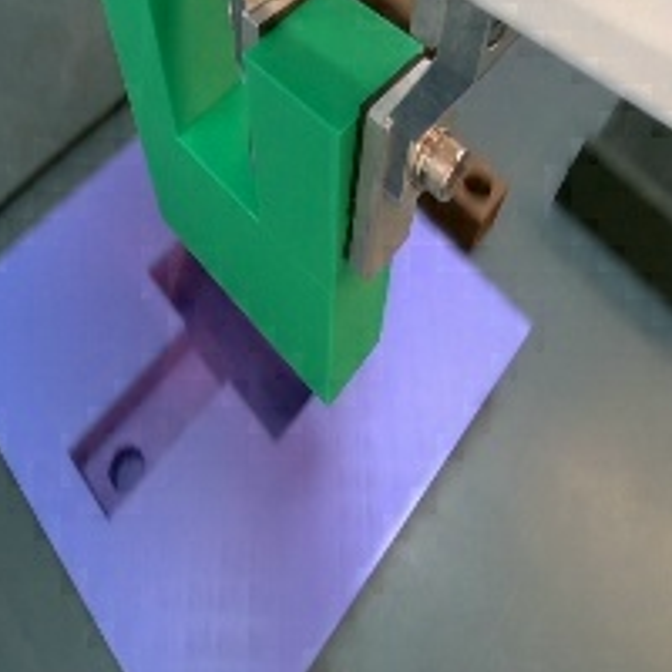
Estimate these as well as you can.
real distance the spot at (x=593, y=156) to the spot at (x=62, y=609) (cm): 38
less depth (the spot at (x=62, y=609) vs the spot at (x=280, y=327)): spot at (x=280, y=327)
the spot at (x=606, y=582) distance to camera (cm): 30
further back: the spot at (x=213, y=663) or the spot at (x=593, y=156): spot at (x=593, y=156)
